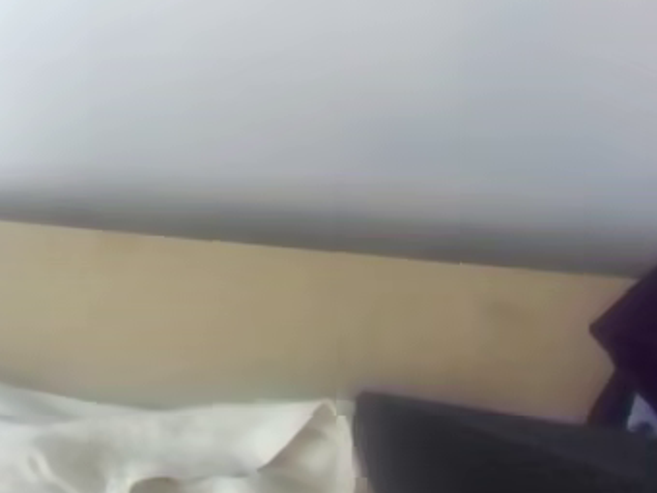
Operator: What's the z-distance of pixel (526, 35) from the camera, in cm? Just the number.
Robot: 47.2
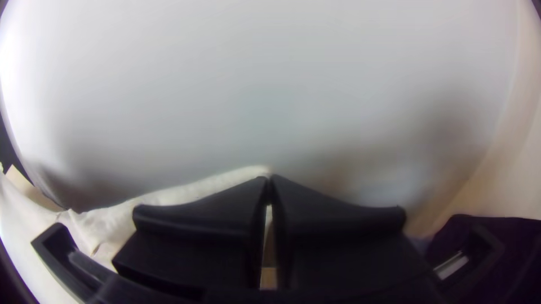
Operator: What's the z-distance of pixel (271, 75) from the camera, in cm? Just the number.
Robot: 19.4
